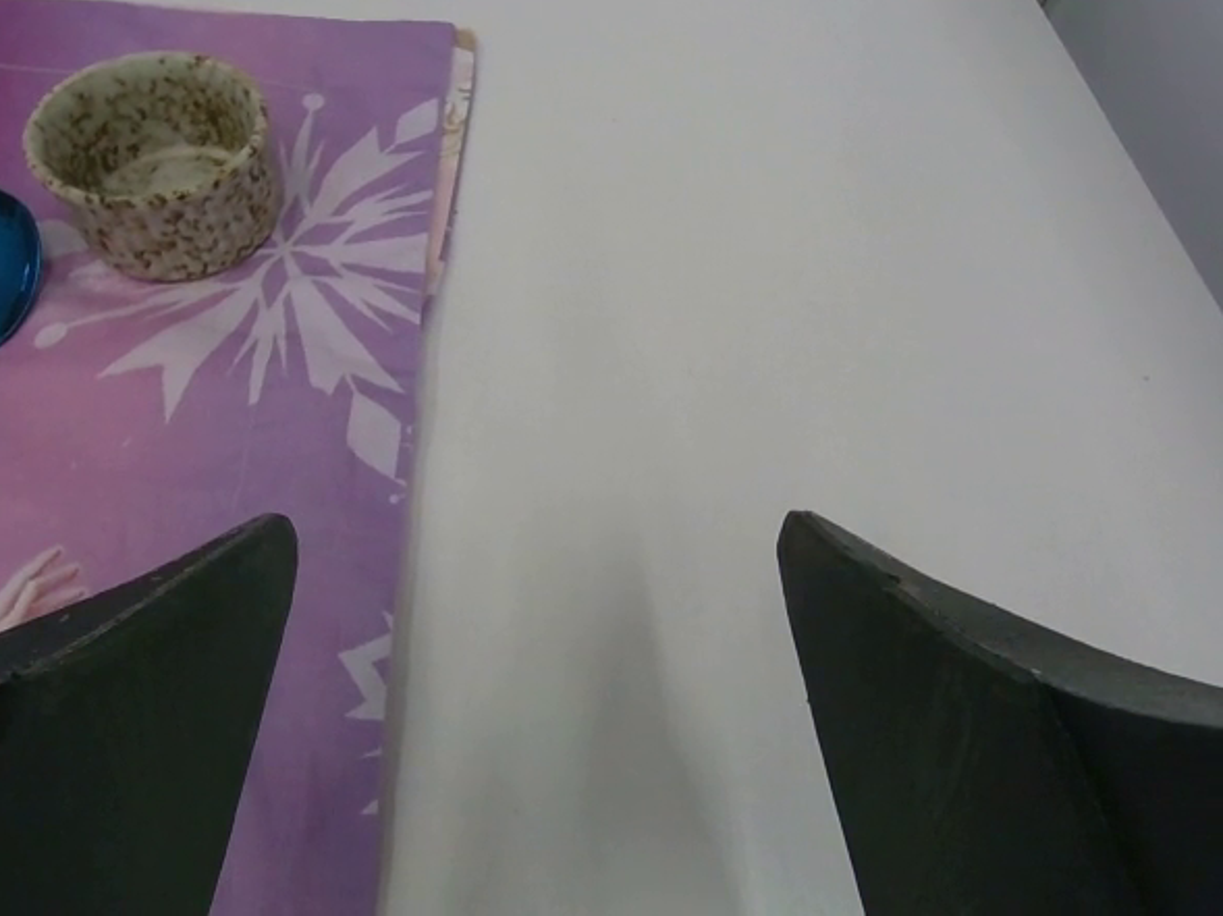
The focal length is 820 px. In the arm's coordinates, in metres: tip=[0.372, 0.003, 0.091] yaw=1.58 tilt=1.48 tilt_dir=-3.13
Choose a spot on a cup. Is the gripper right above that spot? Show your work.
Cup: pixel (152, 163)
Going straight down, the gripper lands at: (523, 668)
Error right in the picture ~ -0.137 m
Error up in the picture ~ 0.172 m
Picture right, in the arm's axes = (cos(yaw), sin(yaw)) = (cos(1.58), sin(1.58)) = (-0.009, 1.000)
Picture up, in the arm's axes = (-sin(yaw), cos(yaw)) = (-1.000, -0.009)
Move = error right * picture right + error up * picture up = -0.137 * (-0.009, 1.000) + 0.172 * (-1.000, -0.009) = (-0.171, -0.139) m
Target = tip + move = (0.372, 0.003) + (-0.171, -0.139) = (0.201, -0.136) m
Length of the move = sqrt((-0.171)**2 + (-0.139)**2) = 0.220 m
Lined up (within 0.02 m)? 0.220 >= 0.02, so no
